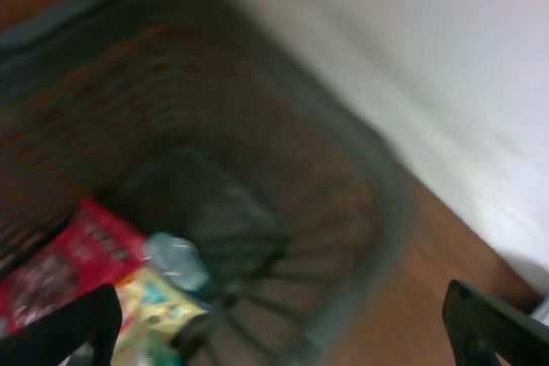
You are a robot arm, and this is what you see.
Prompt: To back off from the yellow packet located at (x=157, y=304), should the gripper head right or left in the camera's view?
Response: Right

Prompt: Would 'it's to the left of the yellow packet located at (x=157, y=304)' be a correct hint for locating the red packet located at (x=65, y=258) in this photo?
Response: Yes

